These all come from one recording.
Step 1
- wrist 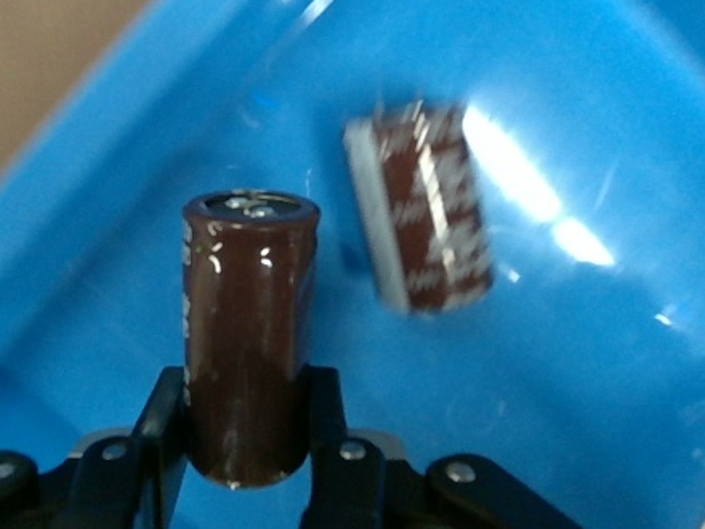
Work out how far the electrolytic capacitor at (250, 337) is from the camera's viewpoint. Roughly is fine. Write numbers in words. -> one hundred twenty-two millimetres
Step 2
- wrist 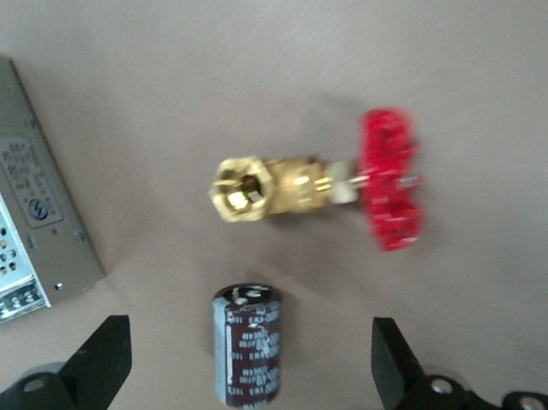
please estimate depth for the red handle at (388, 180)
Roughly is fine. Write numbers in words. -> one hundred thirty millimetres
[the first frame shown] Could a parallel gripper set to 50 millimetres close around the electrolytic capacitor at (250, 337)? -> yes
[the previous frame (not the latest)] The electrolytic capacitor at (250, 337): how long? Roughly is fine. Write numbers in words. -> sixty-two millimetres
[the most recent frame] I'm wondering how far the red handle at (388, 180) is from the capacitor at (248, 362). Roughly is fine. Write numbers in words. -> one hundred two millimetres
